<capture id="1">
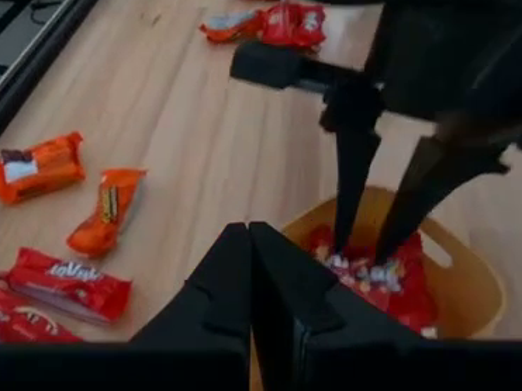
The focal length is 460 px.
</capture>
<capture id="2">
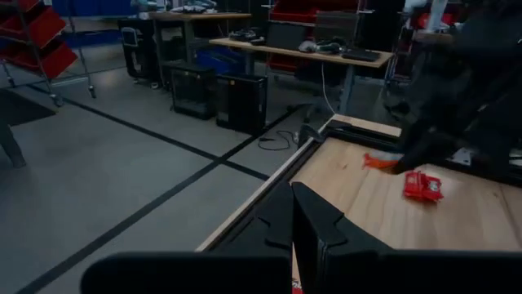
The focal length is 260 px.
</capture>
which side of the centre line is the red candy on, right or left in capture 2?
right
